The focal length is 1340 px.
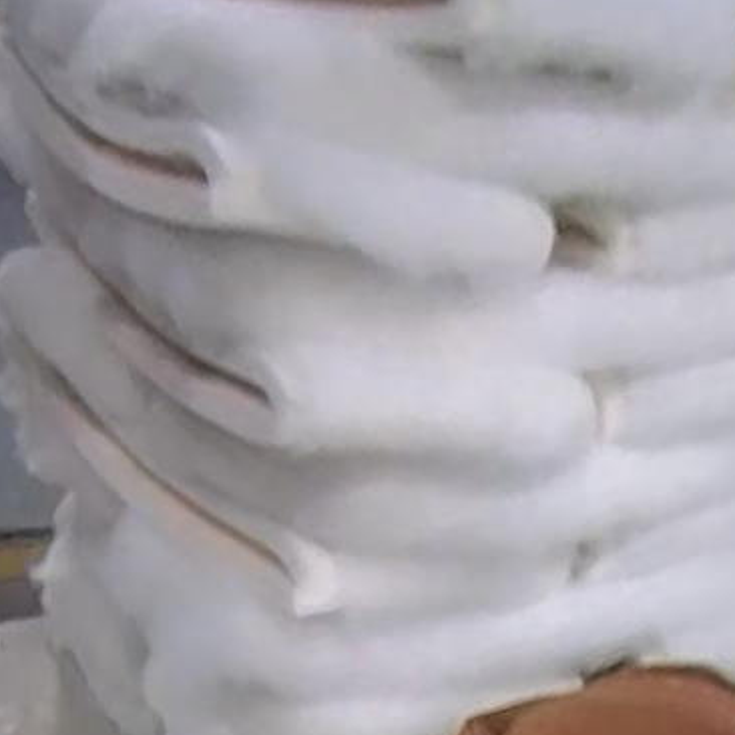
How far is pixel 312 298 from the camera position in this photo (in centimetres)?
66.2

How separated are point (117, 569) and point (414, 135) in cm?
35.8

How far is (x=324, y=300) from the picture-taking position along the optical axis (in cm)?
66.2

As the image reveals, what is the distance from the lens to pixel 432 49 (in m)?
0.62

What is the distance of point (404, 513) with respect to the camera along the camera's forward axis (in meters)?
0.70

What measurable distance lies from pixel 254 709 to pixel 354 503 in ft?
0.55

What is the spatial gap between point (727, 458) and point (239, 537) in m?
0.32

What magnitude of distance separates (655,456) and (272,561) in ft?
0.81

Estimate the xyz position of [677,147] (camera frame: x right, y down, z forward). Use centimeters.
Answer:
(17.1, -12.1, 73.7)

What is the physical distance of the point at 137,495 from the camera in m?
0.86

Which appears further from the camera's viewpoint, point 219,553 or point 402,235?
point 219,553

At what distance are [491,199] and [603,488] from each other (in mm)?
207

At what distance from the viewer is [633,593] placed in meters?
0.84

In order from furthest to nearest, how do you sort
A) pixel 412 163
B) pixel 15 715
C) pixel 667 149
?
pixel 15 715 → pixel 667 149 → pixel 412 163

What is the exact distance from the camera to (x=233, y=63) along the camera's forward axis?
63.9 centimetres

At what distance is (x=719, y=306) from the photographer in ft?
2.62

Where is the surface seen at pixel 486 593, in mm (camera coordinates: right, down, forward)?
(69, 130, 768)

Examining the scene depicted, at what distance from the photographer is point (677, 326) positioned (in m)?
0.78

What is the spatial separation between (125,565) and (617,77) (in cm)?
41.3

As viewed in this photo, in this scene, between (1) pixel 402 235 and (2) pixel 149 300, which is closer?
(1) pixel 402 235

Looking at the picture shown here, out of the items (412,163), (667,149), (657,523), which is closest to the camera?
(412,163)

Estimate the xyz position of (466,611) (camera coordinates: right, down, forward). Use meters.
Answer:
(0.057, 0.141, 0.770)
